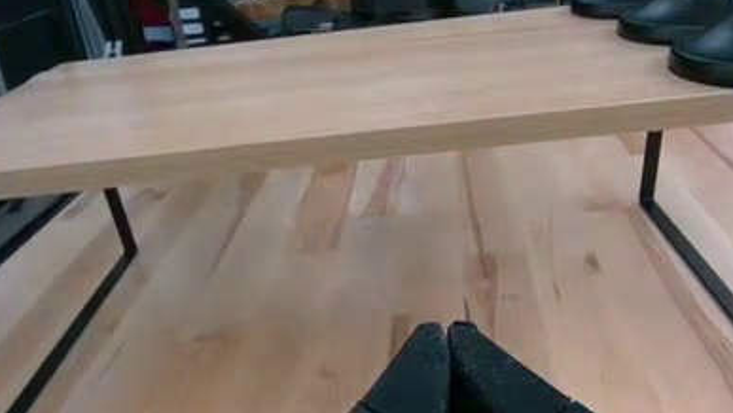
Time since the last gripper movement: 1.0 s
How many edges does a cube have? A cube has 12 edges.
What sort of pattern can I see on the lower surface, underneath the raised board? Wood grain with darker streaks
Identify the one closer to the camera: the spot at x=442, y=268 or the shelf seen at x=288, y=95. The shelf seen at x=288, y=95, it seems.
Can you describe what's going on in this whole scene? A light wooden board on thin black metal legs stands on a wooden surface, with some black, rounded-bottomed objects at its right end. The dark tips of a gripper poke in from the bottom, and the background is dark and cluttered.
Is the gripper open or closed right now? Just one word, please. Closed
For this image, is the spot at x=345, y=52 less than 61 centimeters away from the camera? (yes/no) Yes.
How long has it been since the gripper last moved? It has been 1.0 s since the gripper last moved.
